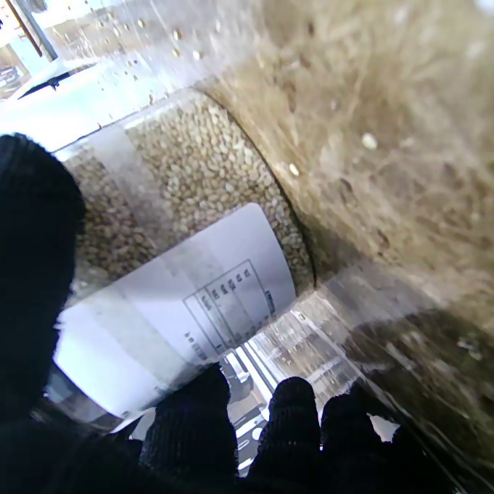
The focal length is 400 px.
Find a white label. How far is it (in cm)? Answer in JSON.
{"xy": [159, 325], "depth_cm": 9.6}
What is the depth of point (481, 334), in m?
0.067
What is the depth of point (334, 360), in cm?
15.0
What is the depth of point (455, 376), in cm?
8.2
